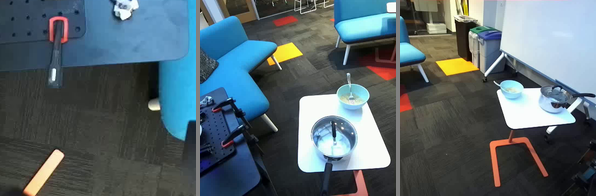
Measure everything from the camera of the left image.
<question>Pick the farther one: point x=23, y=122 or point x=95, y=34.</question>
<answer>point x=23, y=122</answer>
<question>how far away is point x=145, y=134 from the camera in this shot
Roughly is fine.</question>
<answer>~1.6 m</answer>
<question>Estimate, in the real 3D scene, the distance from point x=100, y=178 to point x=23, y=122. Roughly is fine.</question>
<answer>~0.4 m</answer>
<question>What's the range from the camera to point x=100, y=178? Roughly is fine.</question>
<answer>~1.6 m</answer>
<question>Next, the distance between point x=95, y=34 and point x=94, y=93. Roughly is fine.</question>
<answer>~1.0 m</answer>
